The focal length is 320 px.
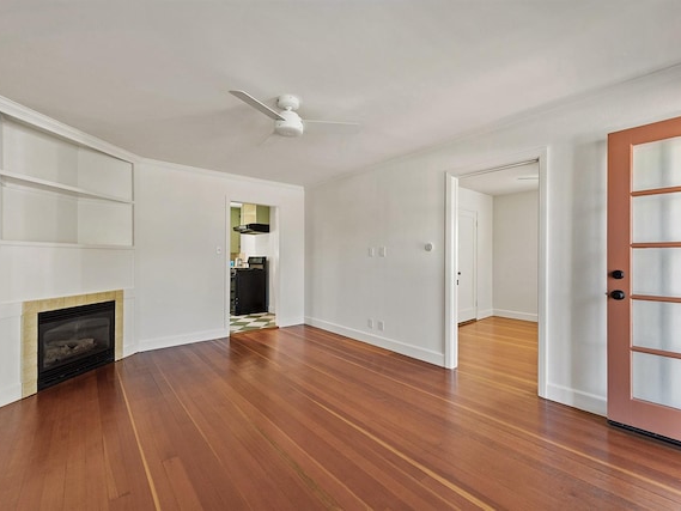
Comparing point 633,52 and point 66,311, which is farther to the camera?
point 66,311

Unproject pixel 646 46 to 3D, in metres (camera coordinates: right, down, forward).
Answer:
(1.85, -1.26, 1.88)

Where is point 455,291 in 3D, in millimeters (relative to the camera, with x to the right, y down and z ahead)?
(1283, 399, 3513)

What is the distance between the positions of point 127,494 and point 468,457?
193 centimetres

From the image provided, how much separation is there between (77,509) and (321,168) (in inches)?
156

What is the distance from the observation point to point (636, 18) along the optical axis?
166cm

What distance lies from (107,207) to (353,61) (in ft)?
11.8

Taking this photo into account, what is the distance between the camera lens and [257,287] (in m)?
6.86

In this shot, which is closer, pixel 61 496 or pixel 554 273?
pixel 61 496

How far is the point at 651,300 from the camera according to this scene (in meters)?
2.20

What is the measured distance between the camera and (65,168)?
11.6 feet

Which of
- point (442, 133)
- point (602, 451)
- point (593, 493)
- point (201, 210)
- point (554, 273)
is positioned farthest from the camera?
point (201, 210)

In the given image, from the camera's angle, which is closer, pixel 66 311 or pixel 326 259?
pixel 66 311

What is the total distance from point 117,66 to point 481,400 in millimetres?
3725

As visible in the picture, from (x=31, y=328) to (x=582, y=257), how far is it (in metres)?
4.86

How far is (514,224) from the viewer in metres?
6.19

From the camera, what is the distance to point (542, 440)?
212 centimetres

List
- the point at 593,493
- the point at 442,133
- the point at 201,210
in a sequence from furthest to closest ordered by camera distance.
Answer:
the point at 201,210
the point at 442,133
the point at 593,493

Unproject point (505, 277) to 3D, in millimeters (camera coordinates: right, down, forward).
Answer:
(3311, 429, 6293)

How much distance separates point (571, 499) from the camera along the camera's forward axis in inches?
63.3

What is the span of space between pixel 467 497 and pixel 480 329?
158 inches

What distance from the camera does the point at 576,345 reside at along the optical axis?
256 centimetres

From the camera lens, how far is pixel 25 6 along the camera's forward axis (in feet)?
5.37
